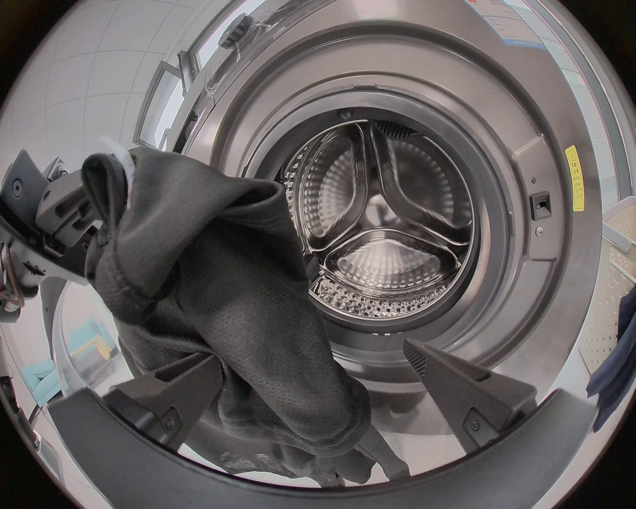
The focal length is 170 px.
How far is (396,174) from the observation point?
14.10 inches

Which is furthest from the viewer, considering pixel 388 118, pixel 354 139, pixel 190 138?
pixel 354 139

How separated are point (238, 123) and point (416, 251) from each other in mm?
454

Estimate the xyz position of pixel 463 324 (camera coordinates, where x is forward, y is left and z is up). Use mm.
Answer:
(134, -146, -72)

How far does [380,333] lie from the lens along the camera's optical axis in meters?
0.254

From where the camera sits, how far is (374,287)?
485 millimetres

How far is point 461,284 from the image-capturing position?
0.175 m

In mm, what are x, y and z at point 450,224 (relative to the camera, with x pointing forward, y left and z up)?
(346, -312, 71)

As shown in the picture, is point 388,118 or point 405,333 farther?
point 405,333

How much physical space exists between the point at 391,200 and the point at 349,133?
20.7cm

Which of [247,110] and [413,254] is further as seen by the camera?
[413,254]

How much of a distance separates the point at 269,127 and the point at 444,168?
372 mm

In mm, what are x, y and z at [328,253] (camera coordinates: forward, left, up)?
(536, -29, 1)

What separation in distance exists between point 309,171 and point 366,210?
208mm

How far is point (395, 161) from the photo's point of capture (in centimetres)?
35.3

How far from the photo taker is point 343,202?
45.0 centimetres

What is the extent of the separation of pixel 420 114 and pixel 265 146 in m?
0.152

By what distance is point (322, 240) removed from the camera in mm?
528

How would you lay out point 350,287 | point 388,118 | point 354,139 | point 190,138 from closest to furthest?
point 388,118
point 190,138
point 354,139
point 350,287

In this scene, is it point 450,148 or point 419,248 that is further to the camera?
point 419,248

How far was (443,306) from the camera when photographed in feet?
0.631

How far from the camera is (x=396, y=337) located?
0.731 feet

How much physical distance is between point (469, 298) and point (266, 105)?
0.307 m
